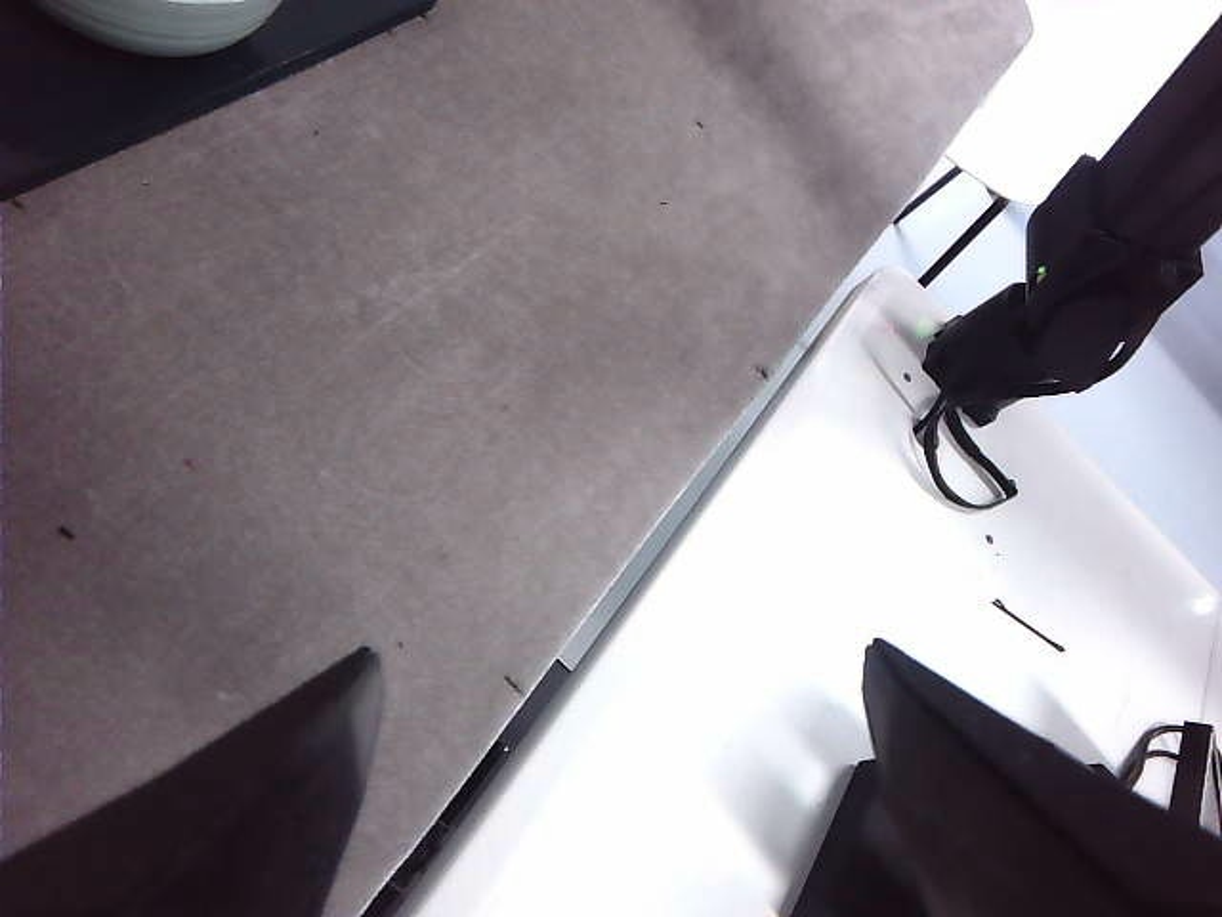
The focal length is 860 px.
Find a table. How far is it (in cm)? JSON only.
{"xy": [382, 421], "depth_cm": 34.2}
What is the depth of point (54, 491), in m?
0.278
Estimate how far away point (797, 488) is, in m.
0.435
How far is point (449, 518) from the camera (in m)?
0.341
